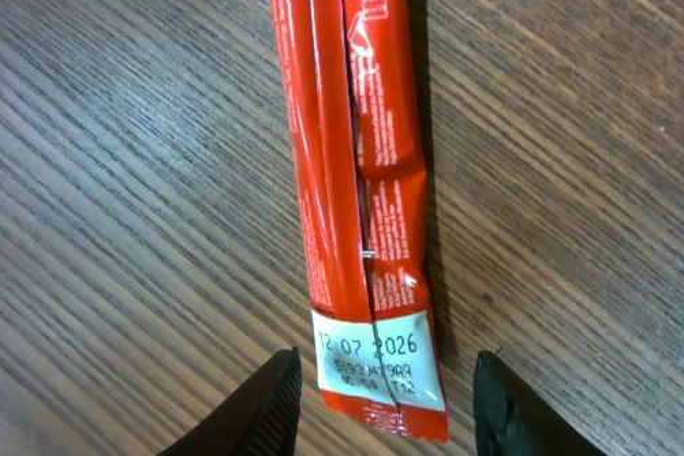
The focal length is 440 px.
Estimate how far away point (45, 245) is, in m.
0.14
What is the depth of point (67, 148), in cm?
12.4
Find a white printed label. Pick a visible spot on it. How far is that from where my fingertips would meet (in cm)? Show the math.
Where the fingertips would meet: pixel (385, 371), depth ≈ 9.5 cm
White printed label: pixel (377, 361), depth ≈ 9.7 cm
Ahead = object depth - fingertip depth = 9.7 - 9.5 = 0.2 cm
Right of the fingertips ≈ -0.2 cm
Down from the fingertips ≈ -0.1 cm
Straight-line distance = sqrt(ahead^2 + right^2 + down^2) = sqrt(0.2^2 + (-0.2)^2 + (-0.1)^2) = 0.3 cm
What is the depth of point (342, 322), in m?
0.10
